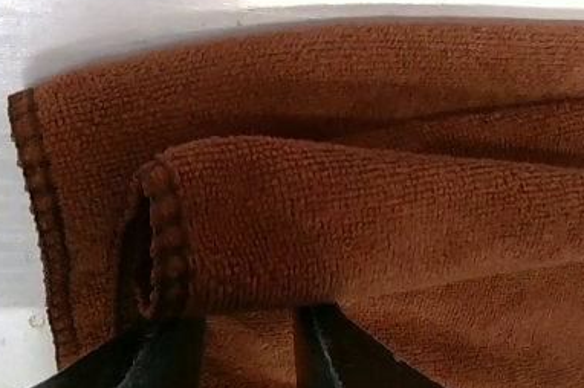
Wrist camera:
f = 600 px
tool tip to the rust-brown towel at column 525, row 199, distance please

about 67 millimetres

